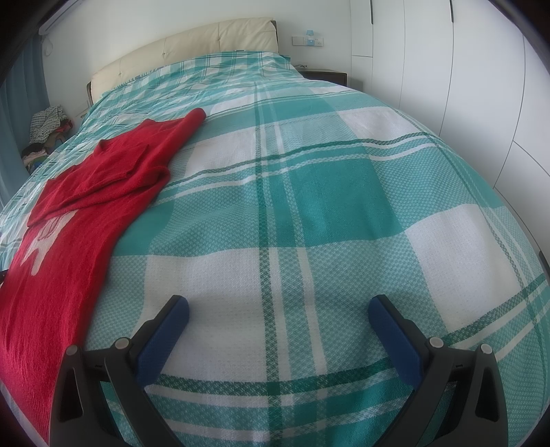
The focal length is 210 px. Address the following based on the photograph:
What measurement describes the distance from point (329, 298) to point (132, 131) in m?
0.41

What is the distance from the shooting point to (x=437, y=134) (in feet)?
2.36

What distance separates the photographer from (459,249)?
9.0 cm

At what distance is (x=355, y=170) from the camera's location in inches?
5.88

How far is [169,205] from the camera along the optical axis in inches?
6.32

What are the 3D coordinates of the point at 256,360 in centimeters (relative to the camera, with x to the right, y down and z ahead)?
(-0.9, 5.1, 7.7)

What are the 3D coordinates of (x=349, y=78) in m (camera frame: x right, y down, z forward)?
(0.654, -1.417, 1.429)

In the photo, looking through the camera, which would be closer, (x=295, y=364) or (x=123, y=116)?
(x=295, y=364)

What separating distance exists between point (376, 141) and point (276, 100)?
183 millimetres

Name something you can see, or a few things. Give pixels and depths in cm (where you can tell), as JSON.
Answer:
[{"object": "bedspread", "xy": [327, 224], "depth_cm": 12.5}, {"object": "sweater", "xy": [69, 248]}, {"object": "cream headboard", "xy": [193, 47]}]

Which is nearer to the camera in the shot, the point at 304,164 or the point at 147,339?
the point at 147,339

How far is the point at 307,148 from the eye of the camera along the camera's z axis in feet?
0.57

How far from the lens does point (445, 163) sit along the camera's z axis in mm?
129

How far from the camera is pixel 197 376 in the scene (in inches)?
2.94

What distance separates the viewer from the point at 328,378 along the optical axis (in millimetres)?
73

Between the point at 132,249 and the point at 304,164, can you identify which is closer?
the point at 132,249

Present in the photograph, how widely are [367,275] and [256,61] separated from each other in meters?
1.44

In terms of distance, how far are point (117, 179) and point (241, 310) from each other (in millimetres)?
226
